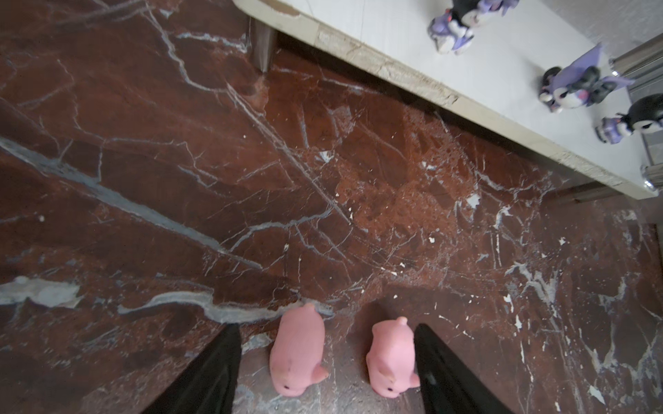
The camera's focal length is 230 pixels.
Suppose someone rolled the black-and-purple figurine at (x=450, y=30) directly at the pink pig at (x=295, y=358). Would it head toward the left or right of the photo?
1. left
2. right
1

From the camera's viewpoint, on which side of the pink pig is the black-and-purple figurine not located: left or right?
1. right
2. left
2

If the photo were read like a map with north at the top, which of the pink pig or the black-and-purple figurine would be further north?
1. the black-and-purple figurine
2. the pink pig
1

